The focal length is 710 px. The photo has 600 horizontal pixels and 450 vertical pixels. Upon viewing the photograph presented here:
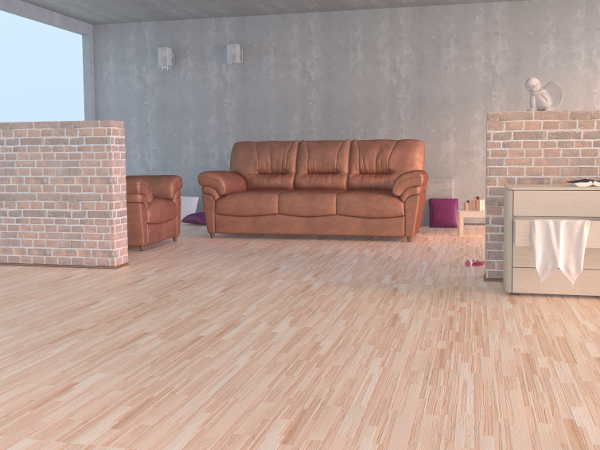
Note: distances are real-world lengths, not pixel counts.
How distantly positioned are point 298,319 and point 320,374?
876mm

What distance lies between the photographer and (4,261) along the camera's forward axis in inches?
208

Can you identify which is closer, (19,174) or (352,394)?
(352,394)

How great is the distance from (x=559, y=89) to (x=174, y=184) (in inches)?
141

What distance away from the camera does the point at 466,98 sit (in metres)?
7.88

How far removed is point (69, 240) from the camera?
5.13m

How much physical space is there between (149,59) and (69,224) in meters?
4.18

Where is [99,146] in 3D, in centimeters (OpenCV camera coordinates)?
(-142, -56, 500)

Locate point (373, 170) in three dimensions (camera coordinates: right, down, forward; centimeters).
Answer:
(75, -56, 718)

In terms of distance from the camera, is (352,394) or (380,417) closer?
(380,417)

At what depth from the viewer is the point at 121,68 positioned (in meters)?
8.85

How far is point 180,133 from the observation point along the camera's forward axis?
8.74 meters

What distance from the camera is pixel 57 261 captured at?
5.17 meters

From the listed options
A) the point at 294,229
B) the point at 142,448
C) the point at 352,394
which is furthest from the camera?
the point at 294,229

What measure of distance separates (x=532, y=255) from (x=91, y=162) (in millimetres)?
3054

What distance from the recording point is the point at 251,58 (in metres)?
8.43

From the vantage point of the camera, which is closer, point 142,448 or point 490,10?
point 142,448

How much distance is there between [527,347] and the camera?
9.57 ft

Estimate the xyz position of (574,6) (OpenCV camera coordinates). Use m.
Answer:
(2.95, -2.35, 7.51)

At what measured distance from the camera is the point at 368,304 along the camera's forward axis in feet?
12.4

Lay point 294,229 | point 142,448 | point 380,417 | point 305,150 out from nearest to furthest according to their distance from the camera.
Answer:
point 142,448
point 380,417
point 294,229
point 305,150

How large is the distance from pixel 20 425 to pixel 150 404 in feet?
1.28

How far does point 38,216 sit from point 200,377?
3.09 meters
